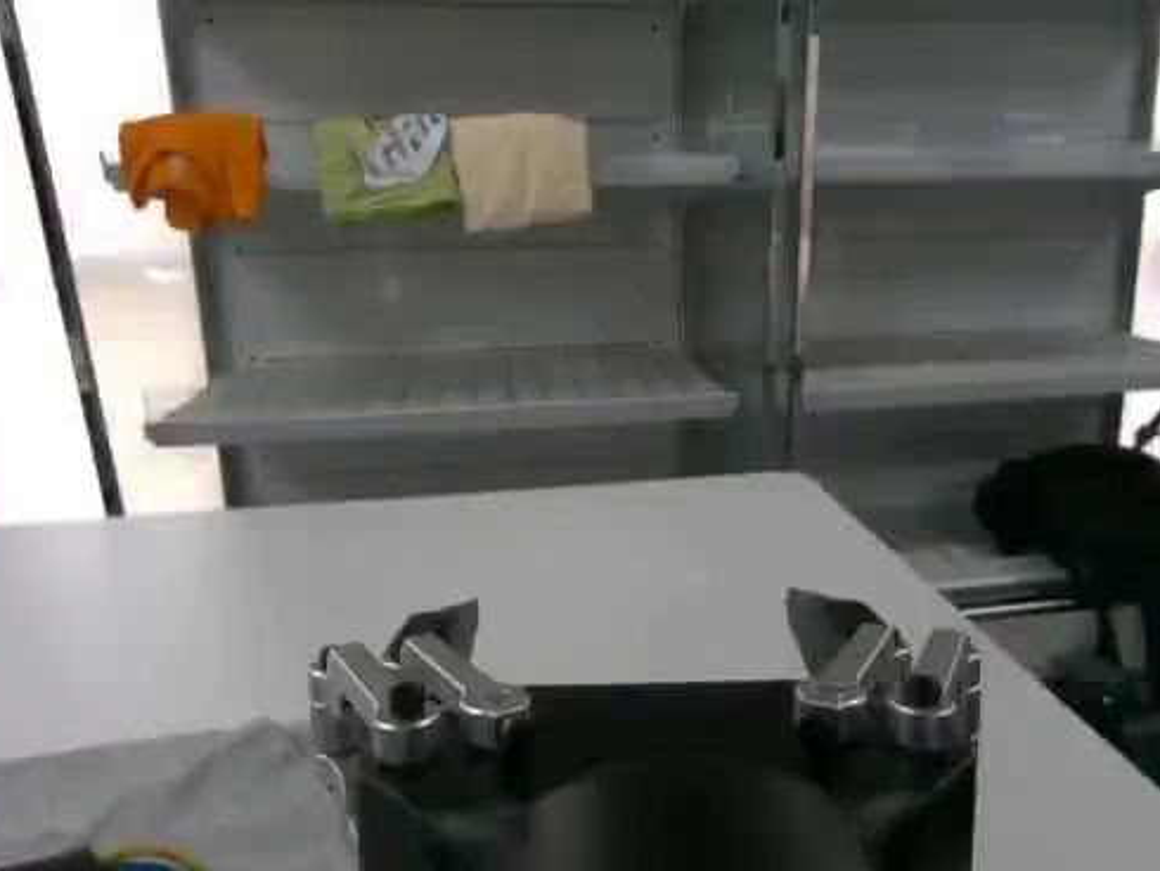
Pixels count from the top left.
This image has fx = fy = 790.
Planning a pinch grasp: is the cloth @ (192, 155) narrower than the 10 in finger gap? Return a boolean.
true
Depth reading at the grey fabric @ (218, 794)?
13.8 in
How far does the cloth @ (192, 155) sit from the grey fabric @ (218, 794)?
38.6 in
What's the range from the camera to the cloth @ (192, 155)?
41.5 in
